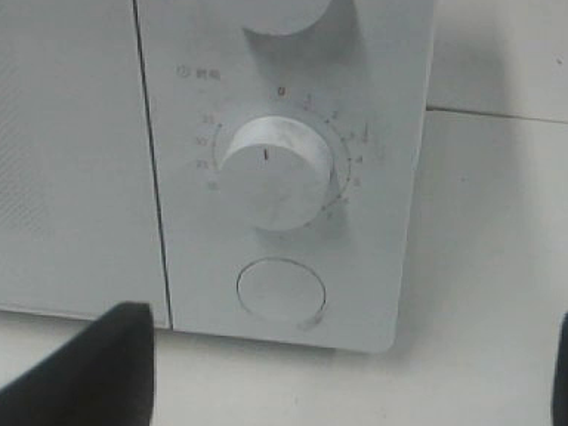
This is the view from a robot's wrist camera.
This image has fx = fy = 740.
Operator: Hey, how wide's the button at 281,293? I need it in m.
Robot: Width-wise, the button at 281,293 comes in at 0.035 metres.
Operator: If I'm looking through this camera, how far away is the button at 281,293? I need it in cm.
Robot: Measured from the camera, the button at 281,293 is 29.4 centimetres away.
